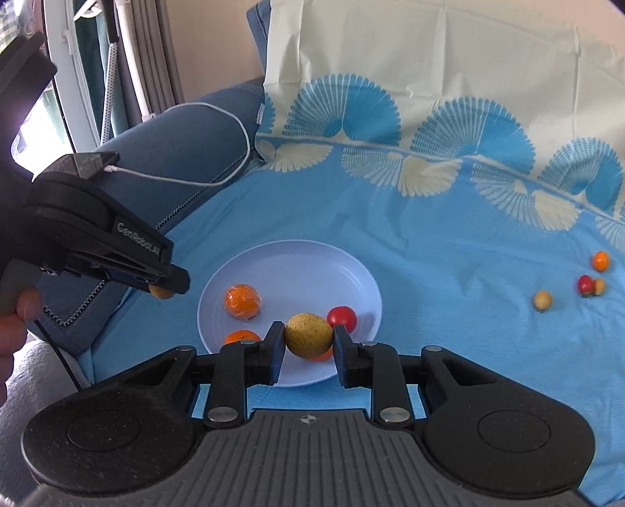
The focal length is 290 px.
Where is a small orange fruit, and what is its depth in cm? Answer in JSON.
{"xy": [241, 300], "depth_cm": 29.7}
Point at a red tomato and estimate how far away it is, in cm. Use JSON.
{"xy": [341, 314], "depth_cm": 28.8}
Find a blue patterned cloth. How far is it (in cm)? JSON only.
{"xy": [459, 229], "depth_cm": 40.7}
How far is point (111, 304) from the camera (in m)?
0.322
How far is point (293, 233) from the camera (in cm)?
41.4
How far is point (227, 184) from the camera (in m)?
0.539
